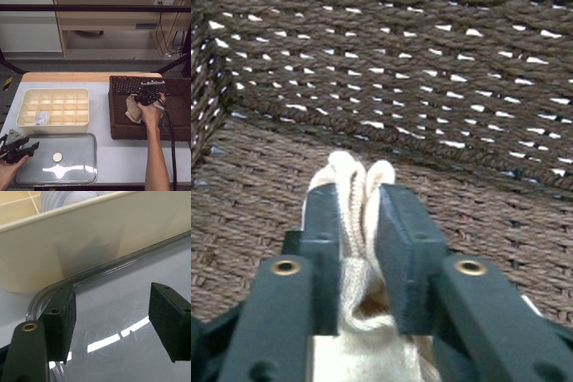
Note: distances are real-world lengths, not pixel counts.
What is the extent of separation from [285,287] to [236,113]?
7.22 inches

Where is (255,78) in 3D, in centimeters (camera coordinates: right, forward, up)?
(-7.6, 19.8, 6.7)

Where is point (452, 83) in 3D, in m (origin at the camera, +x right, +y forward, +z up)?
(0.033, 0.170, 0.051)

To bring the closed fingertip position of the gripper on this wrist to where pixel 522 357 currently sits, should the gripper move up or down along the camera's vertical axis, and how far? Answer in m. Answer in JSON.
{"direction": "down", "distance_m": 0.017}

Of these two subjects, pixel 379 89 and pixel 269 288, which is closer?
pixel 269 288

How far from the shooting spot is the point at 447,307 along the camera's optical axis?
69 mm

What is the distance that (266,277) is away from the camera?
6.6 cm

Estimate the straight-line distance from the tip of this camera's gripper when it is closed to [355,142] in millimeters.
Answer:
109

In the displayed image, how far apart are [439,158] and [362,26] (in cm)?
9.2

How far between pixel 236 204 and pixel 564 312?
0.17 meters

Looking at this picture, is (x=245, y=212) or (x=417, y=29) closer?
(x=417, y=29)

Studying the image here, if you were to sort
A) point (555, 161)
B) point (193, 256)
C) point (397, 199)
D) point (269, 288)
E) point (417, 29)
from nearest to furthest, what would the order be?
point (269, 288)
point (397, 199)
point (417, 29)
point (193, 256)
point (555, 161)

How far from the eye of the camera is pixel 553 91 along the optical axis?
161 millimetres

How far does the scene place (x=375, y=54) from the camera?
0.540 feet

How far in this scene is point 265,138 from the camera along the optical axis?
20.9cm

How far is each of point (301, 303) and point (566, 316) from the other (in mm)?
157

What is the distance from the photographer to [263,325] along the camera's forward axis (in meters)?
0.05

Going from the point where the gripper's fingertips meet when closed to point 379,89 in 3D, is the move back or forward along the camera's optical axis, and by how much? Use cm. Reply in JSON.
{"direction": "forward", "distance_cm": 7.2}

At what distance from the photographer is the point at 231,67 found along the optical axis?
0.19m

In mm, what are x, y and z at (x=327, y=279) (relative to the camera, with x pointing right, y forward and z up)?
(-12, 77, -20)

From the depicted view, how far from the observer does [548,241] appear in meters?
0.19

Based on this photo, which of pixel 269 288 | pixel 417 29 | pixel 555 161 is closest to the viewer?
pixel 269 288

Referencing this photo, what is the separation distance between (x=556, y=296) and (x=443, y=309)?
12.9 cm

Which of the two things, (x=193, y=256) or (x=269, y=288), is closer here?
(x=269, y=288)

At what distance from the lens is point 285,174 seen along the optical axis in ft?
0.65

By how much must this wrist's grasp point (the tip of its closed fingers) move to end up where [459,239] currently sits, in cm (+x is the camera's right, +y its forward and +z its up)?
(4.8, 7.7, -1.9)

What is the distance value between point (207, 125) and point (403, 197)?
0.478 ft
